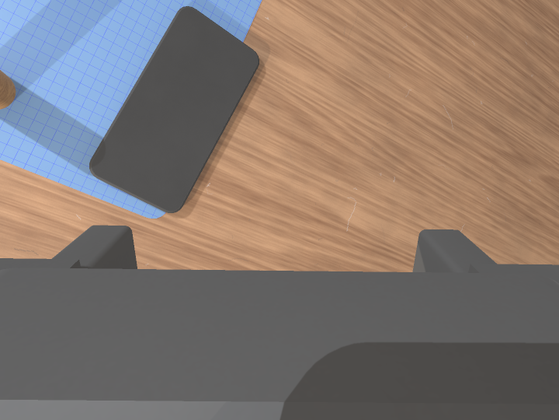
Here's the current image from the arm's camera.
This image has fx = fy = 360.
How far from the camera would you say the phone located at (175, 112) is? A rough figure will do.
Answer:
Close to 29 cm.
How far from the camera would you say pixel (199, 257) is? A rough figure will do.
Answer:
Close to 31 cm.
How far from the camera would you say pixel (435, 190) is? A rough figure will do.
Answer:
Close to 40 cm.
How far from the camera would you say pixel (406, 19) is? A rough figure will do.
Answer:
Close to 37 cm.
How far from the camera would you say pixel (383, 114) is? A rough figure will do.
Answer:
Close to 37 cm.
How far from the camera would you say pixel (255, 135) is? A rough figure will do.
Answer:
Close to 32 cm.
